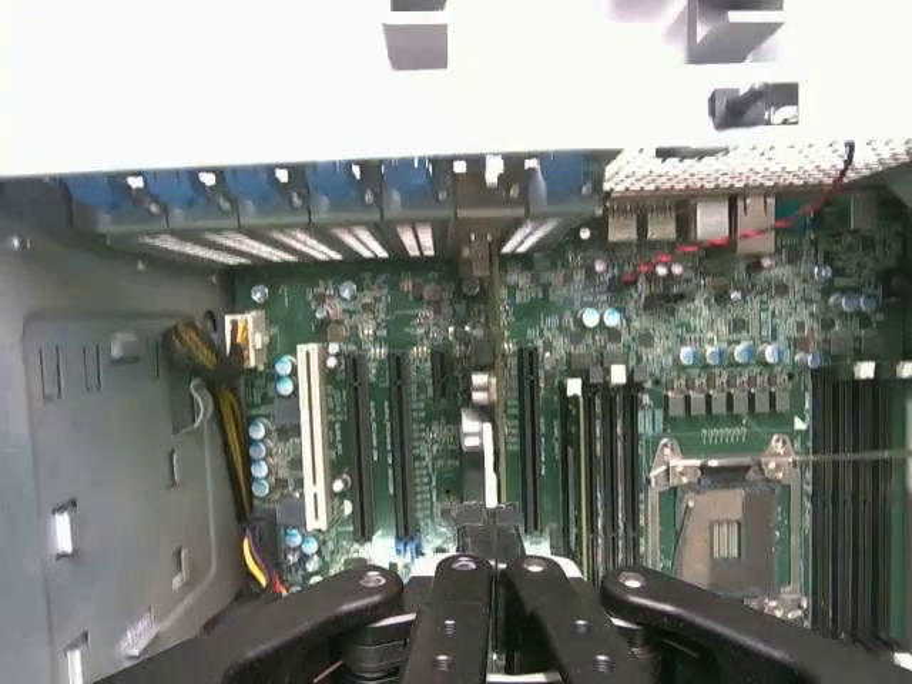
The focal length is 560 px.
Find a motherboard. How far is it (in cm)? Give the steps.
Location: (679, 412)
Endpoints: (248, 415), (897, 415)
Apparent span = 897 - 248 = 649 px
True span ~ 31.5 cm
Depth = focal length * true span / apparent span = 560 * 31.5 / 649 = 27.2 cm
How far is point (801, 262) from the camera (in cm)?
26.9
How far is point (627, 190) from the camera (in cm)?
23.0
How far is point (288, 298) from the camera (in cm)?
26.6
